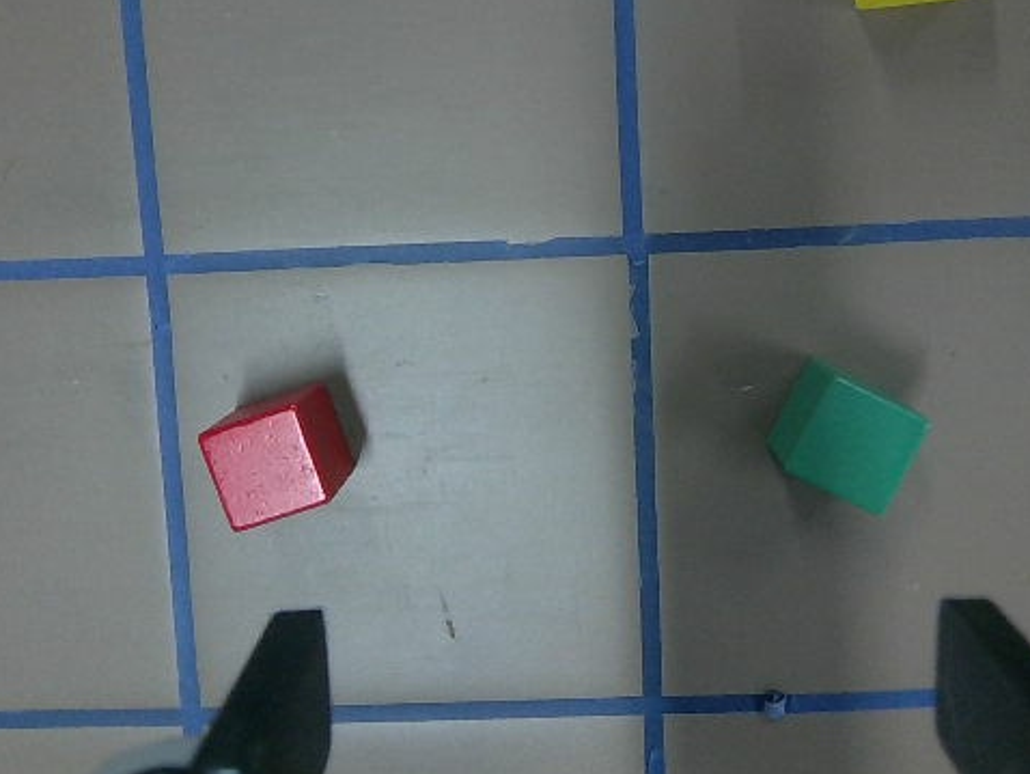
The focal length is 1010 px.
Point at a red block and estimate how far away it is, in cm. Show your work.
Position in the image: (279, 455)
Edges: (213, 479), (344, 435)
Apparent size = √((344 − 213)² + (479 − 435)²) = 138 px
Actual size ≈ 6.8 cm
Depth = focal length × actual size ÷ apparent size = 1010 × 6.8 ÷ 138 = 49.8 cm
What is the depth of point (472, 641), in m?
0.54
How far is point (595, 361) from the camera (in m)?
0.52
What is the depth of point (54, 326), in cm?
52.6
